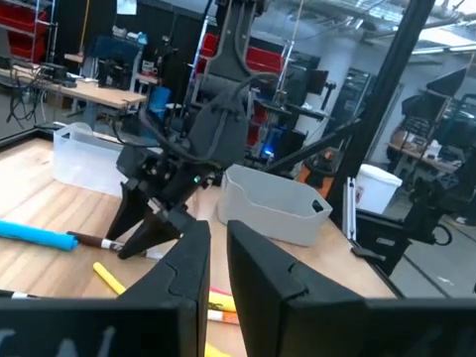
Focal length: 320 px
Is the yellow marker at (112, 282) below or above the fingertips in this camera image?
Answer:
below
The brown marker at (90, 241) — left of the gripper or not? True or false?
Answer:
true
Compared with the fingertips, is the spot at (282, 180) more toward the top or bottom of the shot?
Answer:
top
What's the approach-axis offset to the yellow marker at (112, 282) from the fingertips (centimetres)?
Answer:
19.5 cm
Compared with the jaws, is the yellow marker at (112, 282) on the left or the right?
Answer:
left
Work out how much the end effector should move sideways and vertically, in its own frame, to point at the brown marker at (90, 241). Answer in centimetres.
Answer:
left 13.9 cm, then down 15.7 cm
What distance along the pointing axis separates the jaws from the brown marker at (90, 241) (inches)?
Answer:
10.3 in
